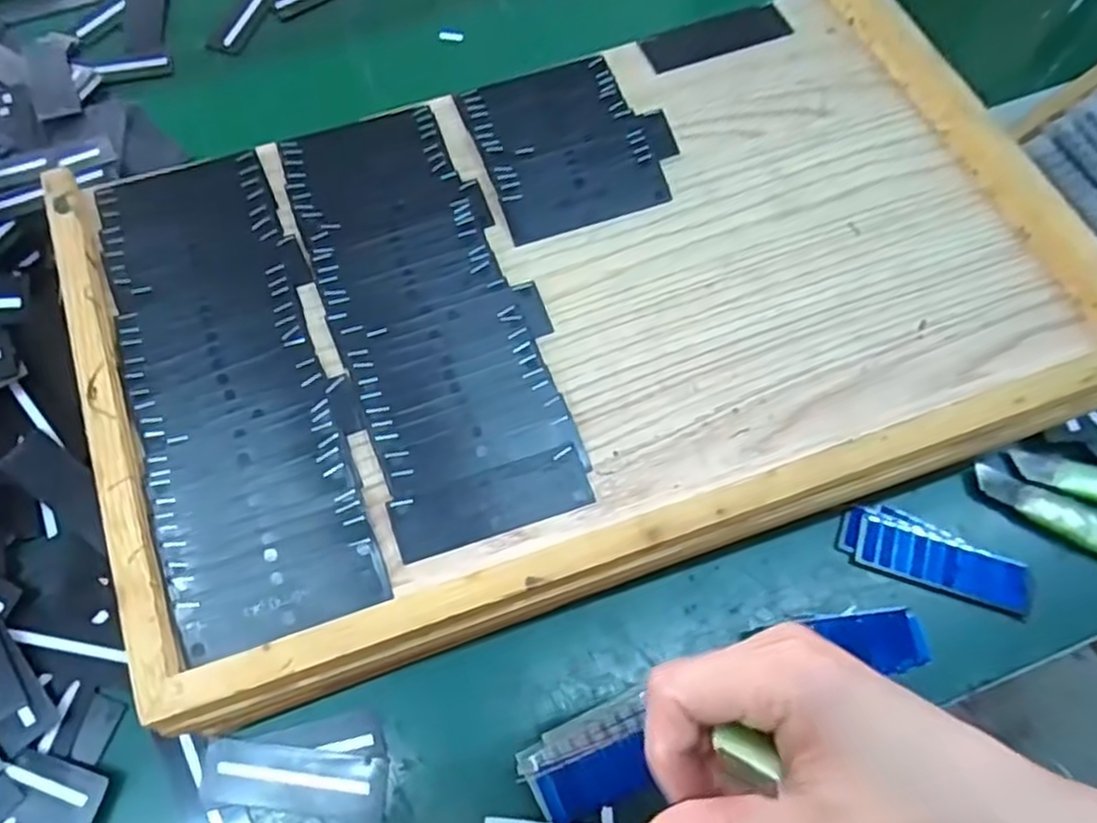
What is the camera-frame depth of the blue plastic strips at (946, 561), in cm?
41.1
